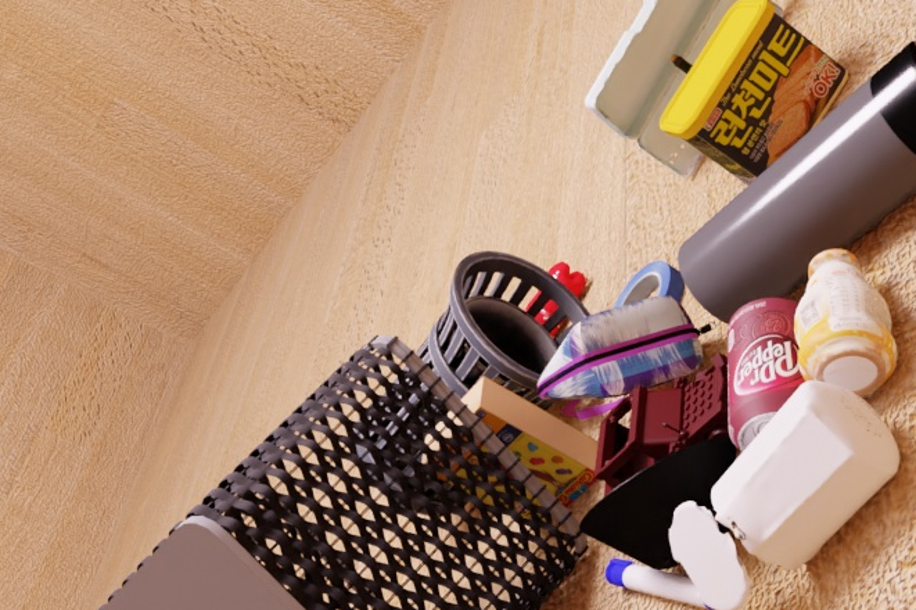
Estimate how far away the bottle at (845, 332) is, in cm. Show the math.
Edges: (843, 248), (865, 398)
Physical span ≈ 9.9 cm
Apparent span = √((865 − 843)² + (398 − 248)²) = 152 px
Focal length ≈ 1270 px
Depth = focal length × physical span / apparent span = 1270 × 9.9 / 152 = 82.7 cm
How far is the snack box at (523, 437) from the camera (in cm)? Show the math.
Edges: (448, 381), (573, 503)
Physical span ≈ 15.0 cm
Apparent span = √((573 − 448)² + (503 − 381)²) = 175 px
Depth = focal length × physical span / apparent span = 1270 × 15.0 / 175 = 108.9 cm
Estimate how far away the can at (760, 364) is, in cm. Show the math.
Edges: (742, 305), (744, 447)
Physical span ≈ 9.7 cm
Apparent span = √((744 − 742)² + (447 − 305)²) = 142 px
Depth = focal length × physical span / apparent span = 1270 × 9.7 / 142 = 86.8 cm
